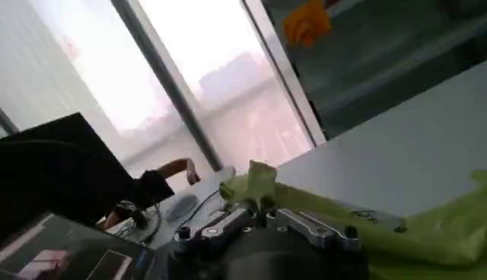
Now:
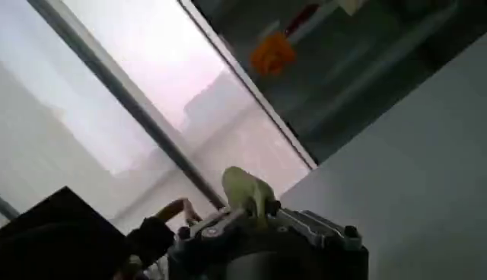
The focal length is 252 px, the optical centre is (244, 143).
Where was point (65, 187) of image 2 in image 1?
[78, 113]
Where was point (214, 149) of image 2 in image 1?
[226, 116]
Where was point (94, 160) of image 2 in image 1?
[106, 104]
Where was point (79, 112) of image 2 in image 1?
[99, 53]
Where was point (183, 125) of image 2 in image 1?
[200, 85]
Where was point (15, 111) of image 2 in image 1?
[37, 39]
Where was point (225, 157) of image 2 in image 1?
[236, 126]
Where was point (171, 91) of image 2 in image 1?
[194, 48]
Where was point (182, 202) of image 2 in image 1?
[186, 162]
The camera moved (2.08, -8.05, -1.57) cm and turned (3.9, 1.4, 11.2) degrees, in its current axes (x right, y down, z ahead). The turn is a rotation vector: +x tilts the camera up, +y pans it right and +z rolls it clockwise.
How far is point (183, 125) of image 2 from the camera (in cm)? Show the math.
Match in image 1: (200, 85)
Lens distortion: small
With the camera's turn undone = (200, 85) rotated by (-3.9, -1.4, -11.2) degrees = (186, 113)
Parallax in y = 113 − 125 = -12 px
Pixels from centre = 113 − 143 = -30 px
Depth = (focal length × move down − pixels from centre × move ahead) ÷ parallax = (252 × (-8.05) − (-30) × (-1.57)) ÷ (-12) = (-2028.6 − 47.1) ÷ (-12) = -2075.7 ÷ (-12) = 173.0 cm
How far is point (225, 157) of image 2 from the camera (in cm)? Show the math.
Match in image 1: (236, 126)
Lens distortion: small
With the camera's turn undone = (236, 126) rotated by (-3.9, -1.4, -11.2) degrees = (228, 146)
Parallax in y = 146 − 157 = -11 px
Pixels from centre = 146 − 143 = 3 px
Depth = (focal length × move down − pixels from centre × move ahead) ÷ parallax = (252 × (-8.05) − 3 × (-1.57)) ÷ (-11) = (-2028.6 − (-4.71)) ÷ (-11) = -2023.89 ÷ (-11) = 184.0 cm
